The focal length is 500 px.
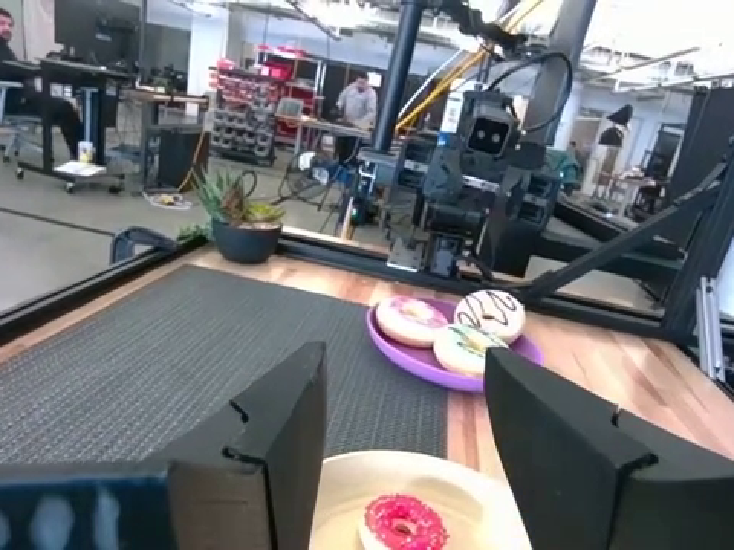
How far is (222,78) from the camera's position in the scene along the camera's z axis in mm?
4111

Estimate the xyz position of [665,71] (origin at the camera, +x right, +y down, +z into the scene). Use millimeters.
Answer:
(2203, -1504, 3625)

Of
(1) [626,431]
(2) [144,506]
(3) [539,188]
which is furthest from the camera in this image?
(3) [539,188]

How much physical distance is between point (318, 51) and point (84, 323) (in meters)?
4.216

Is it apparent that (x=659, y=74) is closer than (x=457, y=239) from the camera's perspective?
No

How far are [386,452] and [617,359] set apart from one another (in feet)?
1.350

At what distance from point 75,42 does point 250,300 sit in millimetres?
4152

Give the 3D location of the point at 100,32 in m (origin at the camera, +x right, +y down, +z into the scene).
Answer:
(-2.000, -1.815, 3.699)

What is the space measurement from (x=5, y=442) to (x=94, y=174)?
13.148 ft

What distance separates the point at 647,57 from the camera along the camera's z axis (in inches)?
142.04

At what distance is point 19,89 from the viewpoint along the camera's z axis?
374.4cm

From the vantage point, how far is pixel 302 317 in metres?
0.549

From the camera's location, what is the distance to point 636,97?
12.222 feet

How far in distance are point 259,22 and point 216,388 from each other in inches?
176.40

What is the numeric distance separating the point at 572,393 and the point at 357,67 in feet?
14.208

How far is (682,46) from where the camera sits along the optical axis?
3.506m

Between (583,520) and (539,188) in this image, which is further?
(539,188)

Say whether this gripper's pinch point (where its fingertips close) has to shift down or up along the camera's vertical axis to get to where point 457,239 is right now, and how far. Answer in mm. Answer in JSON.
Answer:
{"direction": "up", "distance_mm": 71}

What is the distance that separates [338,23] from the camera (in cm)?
405.3

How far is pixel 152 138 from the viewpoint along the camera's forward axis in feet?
12.361

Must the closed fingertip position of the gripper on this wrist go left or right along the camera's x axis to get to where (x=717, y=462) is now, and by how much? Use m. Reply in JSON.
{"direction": "right", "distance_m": 0.035}

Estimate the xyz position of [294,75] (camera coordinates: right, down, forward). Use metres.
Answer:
(-0.609, -1.670, 4.155)

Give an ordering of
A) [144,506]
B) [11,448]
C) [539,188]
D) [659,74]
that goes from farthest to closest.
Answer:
1. [659,74]
2. [539,188]
3. [11,448]
4. [144,506]

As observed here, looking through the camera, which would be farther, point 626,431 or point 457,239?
point 457,239

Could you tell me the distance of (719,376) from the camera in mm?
609

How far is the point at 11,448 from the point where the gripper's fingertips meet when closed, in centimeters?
30.8

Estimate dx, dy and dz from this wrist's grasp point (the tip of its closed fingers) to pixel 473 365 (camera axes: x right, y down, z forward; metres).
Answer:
(0.089, 0.065, 0.352)
